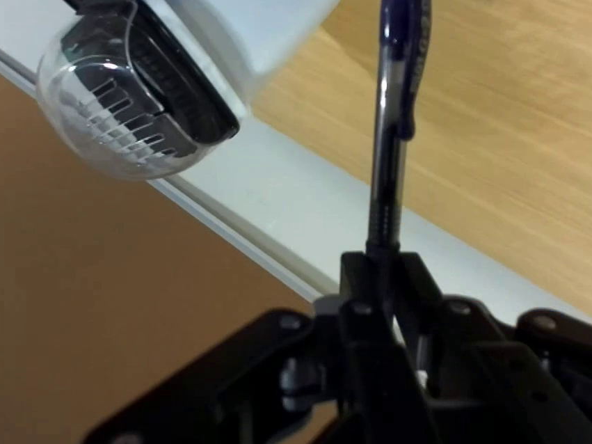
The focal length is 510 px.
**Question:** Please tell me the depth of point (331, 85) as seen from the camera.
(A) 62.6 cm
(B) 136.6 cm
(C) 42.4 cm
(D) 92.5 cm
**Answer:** A

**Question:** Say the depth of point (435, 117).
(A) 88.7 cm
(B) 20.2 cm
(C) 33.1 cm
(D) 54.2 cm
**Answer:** D

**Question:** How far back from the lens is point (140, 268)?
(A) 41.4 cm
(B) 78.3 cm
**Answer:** B

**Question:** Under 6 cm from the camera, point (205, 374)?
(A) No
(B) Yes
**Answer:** A

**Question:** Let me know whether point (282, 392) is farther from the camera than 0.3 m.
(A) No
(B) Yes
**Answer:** A

